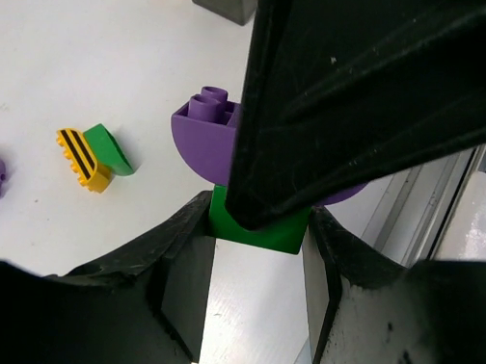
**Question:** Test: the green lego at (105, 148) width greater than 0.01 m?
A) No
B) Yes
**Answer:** B

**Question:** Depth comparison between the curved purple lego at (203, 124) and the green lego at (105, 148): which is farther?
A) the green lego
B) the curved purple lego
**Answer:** A

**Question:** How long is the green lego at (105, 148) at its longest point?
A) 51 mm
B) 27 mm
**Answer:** A

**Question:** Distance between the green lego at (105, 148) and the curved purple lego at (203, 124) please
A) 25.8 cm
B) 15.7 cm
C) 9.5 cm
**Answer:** A

